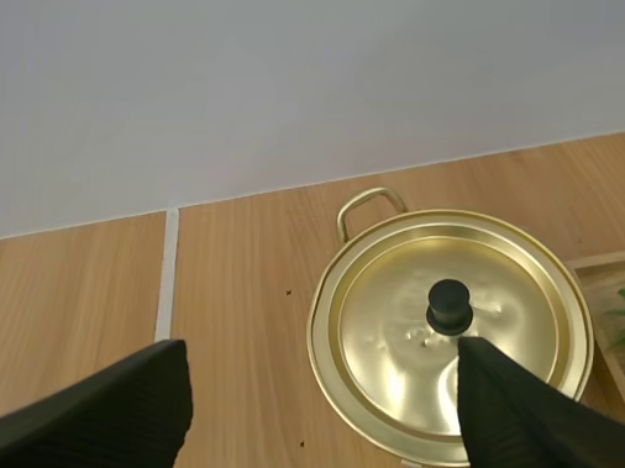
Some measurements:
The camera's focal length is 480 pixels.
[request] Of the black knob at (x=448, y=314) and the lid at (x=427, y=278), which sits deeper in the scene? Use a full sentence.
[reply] As for the black knob at (x=448, y=314) and the lid at (x=427, y=278), the farther away is the lid.
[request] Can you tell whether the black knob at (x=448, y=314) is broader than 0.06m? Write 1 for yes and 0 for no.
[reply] 0
